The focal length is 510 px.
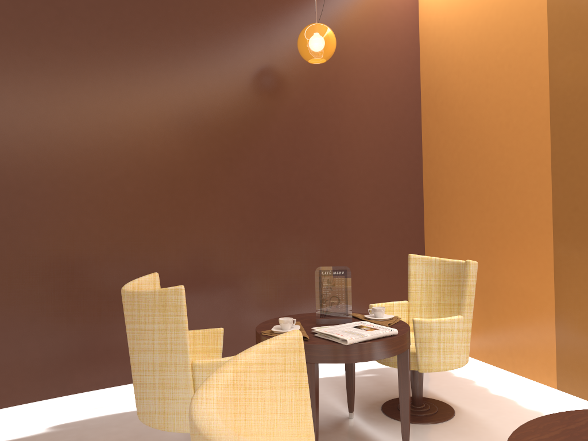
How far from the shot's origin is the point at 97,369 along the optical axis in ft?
12.1

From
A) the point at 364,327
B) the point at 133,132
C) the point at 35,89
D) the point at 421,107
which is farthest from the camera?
the point at 421,107

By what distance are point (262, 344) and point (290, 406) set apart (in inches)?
6.4

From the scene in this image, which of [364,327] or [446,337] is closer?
[364,327]

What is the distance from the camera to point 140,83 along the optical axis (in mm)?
3862

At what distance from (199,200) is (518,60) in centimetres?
261

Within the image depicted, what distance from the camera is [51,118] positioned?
139 inches

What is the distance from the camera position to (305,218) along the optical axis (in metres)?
4.44

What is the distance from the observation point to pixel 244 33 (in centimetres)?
424

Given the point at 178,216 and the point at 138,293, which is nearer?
the point at 138,293

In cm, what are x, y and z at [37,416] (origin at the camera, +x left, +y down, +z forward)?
(175, 133, 347)

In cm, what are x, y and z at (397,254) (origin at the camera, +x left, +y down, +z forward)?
(-97, 32, 477)

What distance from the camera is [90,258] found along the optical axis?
3664 mm

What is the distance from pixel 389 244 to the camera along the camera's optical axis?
474 centimetres

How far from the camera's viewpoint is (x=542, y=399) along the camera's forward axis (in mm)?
3526

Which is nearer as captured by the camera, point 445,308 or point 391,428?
point 391,428

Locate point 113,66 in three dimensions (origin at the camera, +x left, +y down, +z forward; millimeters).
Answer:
(1335, -1135, 3764)

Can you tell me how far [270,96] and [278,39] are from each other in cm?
49

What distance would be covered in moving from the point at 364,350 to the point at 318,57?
7.51 ft

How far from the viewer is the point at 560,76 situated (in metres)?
3.35

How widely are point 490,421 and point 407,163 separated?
2.43 metres

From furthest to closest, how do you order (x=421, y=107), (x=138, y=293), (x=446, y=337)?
(x=421, y=107) > (x=446, y=337) > (x=138, y=293)

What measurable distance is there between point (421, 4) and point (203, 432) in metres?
4.91
